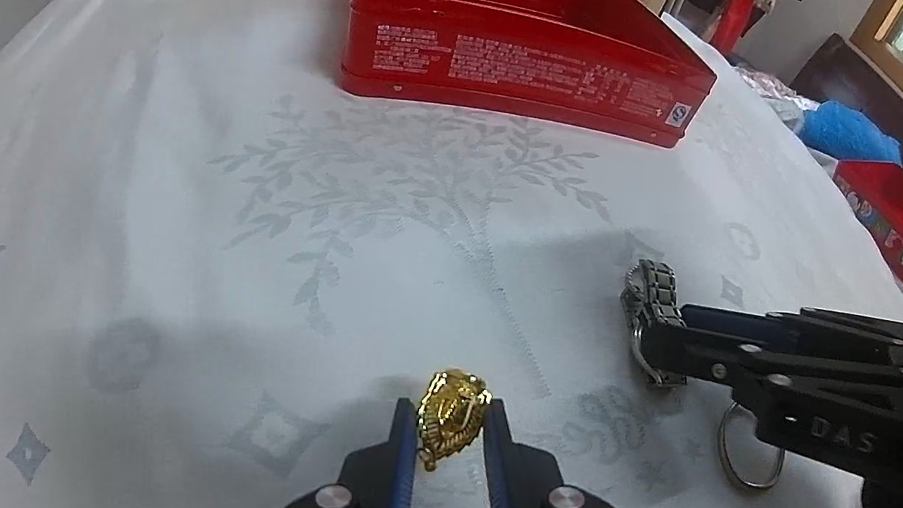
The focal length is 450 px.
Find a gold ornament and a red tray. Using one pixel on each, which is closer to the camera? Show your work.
Gold ornament: at (453, 404), depth ≈ 12.2 cm
Red tray: at (453, 20), depth ≈ 20.7 cm
Comparison: 12.2 < 20.7
Closer: gold ornament
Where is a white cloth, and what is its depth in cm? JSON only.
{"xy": [241, 255], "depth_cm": 16.8}
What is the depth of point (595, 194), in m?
0.24
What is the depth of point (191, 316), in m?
0.15
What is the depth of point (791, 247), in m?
0.27
